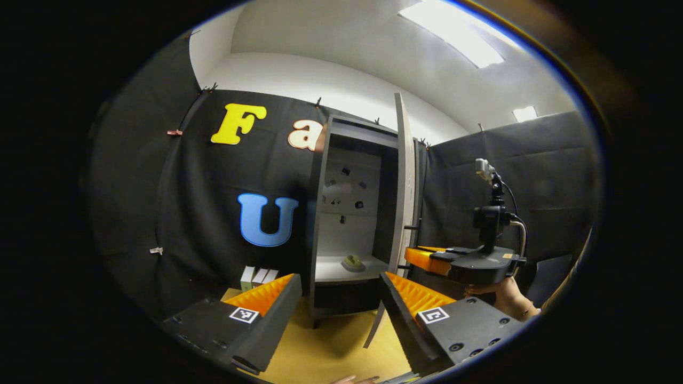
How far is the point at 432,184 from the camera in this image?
1.381m

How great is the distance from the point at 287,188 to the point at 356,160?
418 mm

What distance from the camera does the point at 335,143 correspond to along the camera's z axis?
75.1cm

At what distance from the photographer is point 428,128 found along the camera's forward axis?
1.649 meters

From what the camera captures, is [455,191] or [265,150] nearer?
[265,150]

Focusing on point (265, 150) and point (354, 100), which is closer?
point (265, 150)

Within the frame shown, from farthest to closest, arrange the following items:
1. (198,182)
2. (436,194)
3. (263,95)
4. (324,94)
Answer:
(436,194) > (324,94) > (263,95) > (198,182)

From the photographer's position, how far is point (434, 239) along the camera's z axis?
48.02 inches

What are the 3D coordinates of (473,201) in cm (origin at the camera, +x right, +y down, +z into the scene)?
(95.8, 5.3, 96.0)

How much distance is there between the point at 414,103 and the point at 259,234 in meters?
2.136

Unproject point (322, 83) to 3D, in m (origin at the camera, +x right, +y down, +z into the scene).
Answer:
(-0.150, -1.046, 1.126)

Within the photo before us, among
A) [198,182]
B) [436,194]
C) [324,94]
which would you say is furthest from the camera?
[436,194]

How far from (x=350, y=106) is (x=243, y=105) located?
31.61 inches

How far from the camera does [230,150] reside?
0.771 metres

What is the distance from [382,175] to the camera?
2.994ft

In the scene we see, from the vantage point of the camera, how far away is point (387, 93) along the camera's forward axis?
1.419 meters

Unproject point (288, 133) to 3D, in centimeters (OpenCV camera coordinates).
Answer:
(-31.6, -42.9, 94.8)

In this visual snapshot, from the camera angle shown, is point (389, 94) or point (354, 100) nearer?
point (354, 100)

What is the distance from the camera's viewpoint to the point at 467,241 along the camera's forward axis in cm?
93.3

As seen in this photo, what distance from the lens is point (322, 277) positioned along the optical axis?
0.515 metres

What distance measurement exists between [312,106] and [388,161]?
0.699 metres

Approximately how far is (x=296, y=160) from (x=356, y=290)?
0.870 metres

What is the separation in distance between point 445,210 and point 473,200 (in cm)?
27.0
